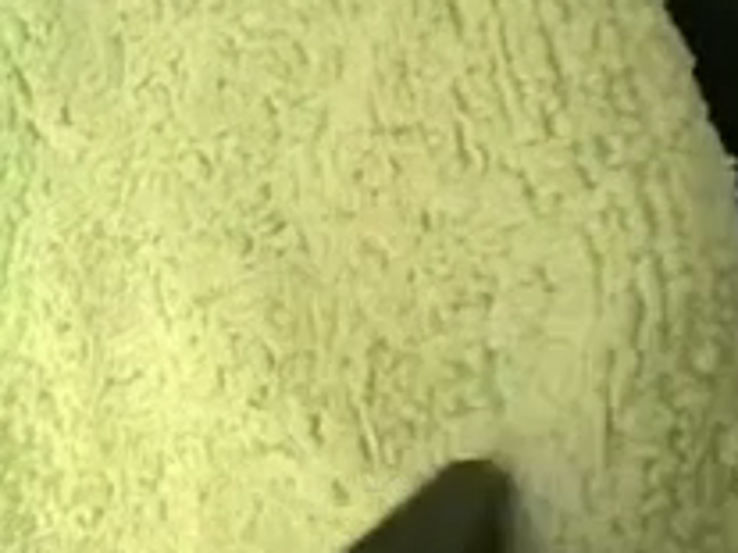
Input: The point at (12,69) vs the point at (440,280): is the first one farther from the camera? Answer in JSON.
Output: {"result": true}
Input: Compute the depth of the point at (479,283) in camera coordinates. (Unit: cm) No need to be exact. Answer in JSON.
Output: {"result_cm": 12}
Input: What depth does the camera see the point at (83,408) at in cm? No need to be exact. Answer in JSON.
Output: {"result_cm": 16}
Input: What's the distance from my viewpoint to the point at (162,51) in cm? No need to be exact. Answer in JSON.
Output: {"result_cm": 15}
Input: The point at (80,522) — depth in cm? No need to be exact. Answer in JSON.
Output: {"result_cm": 16}
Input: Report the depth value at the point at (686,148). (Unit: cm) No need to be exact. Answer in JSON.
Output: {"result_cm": 11}
